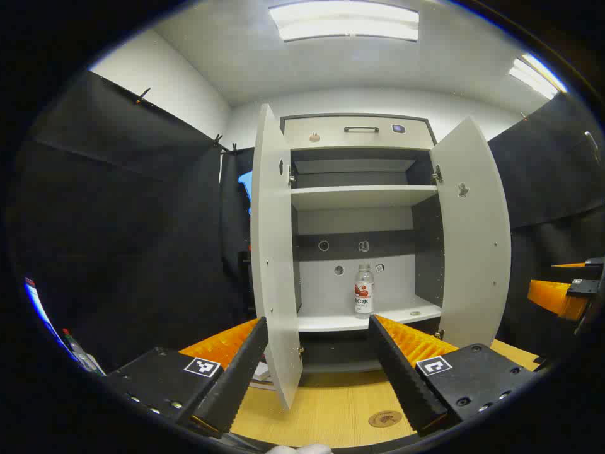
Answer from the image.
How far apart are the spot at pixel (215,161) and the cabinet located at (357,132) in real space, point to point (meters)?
0.888
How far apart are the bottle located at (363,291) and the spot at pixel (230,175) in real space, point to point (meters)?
1.071
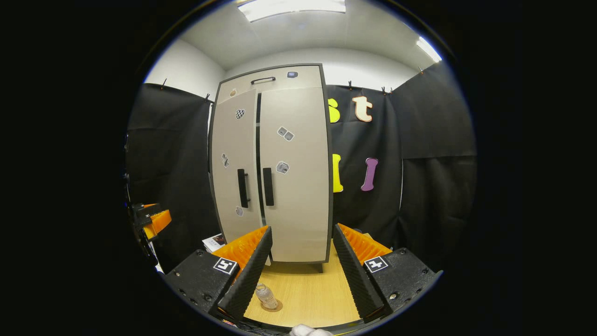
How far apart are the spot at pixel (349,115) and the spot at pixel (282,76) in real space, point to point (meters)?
0.661
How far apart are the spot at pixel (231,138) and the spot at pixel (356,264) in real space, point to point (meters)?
0.557
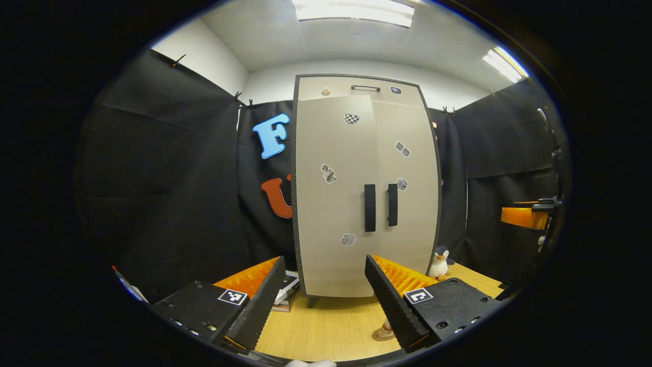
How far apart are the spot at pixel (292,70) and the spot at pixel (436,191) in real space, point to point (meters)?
1.877
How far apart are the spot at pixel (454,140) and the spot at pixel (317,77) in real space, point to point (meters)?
1.209
